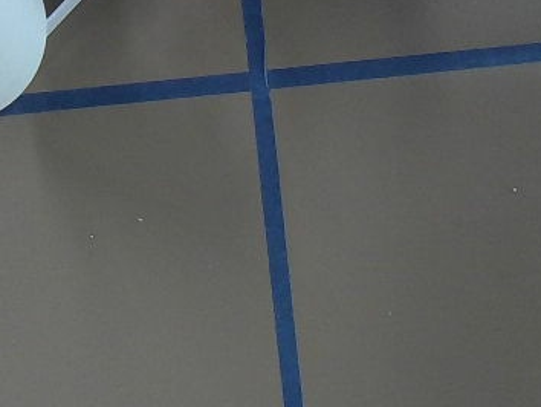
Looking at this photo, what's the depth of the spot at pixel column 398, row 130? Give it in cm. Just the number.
37.1
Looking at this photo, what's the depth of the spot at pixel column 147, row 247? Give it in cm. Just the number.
35.7
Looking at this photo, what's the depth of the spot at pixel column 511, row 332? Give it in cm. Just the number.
37.9
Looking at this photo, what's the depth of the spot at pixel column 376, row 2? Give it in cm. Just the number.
36.9
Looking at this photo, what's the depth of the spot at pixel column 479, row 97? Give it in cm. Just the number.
37.5
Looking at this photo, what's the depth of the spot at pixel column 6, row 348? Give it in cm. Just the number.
35.0
